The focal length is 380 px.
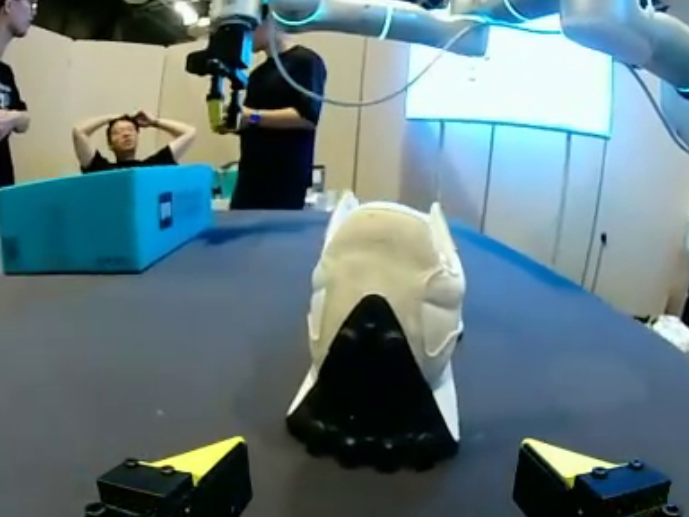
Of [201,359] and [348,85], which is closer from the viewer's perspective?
[201,359]

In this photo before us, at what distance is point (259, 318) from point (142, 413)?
0.528 ft

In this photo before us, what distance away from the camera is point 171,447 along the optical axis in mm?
169

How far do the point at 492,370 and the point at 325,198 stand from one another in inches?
75.53

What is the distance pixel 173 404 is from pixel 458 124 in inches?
90.77

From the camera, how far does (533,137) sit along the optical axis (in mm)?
2086

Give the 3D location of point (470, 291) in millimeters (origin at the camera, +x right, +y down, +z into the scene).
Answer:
(155, 39, 447)

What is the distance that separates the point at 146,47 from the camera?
226.6cm

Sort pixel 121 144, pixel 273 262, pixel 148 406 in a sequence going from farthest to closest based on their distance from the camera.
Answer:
pixel 121 144
pixel 273 262
pixel 148 406

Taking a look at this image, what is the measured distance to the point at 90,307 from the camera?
1.126 ft

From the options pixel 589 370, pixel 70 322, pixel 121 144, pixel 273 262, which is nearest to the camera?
pixel 589 370

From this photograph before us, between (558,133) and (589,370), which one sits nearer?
(589,370)

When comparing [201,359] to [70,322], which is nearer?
[201,359]

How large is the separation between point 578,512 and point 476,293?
1.304 feet

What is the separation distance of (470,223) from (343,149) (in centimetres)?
92.0

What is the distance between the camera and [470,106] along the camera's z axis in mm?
1710

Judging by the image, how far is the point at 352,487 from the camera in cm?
15.2

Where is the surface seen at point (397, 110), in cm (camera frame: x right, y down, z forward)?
(30.5, -91.9, 220.4)

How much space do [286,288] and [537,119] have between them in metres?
1.585

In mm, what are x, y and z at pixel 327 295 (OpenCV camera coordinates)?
(-7, 16, 165)

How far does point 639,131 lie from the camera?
1921mm

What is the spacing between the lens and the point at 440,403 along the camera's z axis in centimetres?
17.5

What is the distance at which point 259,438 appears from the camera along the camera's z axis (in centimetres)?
18.4
